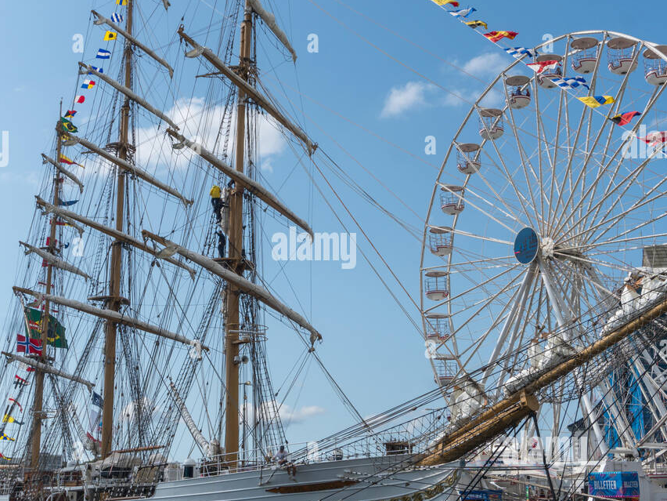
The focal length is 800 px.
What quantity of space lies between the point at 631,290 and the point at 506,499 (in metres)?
9.93

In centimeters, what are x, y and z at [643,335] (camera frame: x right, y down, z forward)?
(902, 247, 2343)

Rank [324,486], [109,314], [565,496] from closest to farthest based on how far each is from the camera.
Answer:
[324,486], [565,496], [109,314]

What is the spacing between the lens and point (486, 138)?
38.6 metres

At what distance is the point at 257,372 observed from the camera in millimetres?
30778

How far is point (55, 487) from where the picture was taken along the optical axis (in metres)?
34.2

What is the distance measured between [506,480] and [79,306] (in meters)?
23.8

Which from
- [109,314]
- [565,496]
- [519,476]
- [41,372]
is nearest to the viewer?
[565,496]

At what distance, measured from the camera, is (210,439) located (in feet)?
102

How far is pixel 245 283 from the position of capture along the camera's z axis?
30.6 meters

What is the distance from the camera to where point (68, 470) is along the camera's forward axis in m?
34.9

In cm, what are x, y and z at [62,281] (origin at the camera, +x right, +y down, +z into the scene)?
(-1875, 211, 5467)

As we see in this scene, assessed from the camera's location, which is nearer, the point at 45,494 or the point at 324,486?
the point at 324,486

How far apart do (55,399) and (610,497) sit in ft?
109

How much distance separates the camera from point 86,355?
4427 centimetres

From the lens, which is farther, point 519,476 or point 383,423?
point 519,476

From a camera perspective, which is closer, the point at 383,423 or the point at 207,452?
the point at 383,423

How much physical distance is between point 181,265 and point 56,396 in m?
17.3

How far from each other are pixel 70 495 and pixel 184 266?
11.1 meters

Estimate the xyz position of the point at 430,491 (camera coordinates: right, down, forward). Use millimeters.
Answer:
(2654, 6614, 21778)

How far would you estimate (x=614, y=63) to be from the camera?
33.6m

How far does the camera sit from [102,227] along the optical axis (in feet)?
141

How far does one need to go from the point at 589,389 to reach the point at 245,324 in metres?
13.4
